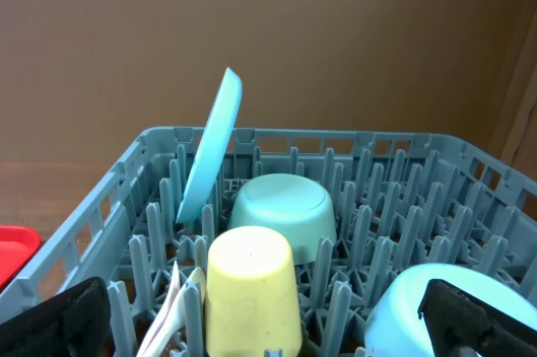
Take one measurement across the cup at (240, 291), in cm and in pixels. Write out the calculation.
Physical size ≈ 6.2 cm
Edge pixels: (206, 291), (296, 291)
Apparent size = 296 − 206 = 90 px
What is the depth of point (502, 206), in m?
0.42
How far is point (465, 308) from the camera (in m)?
0.08
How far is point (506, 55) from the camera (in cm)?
59.2
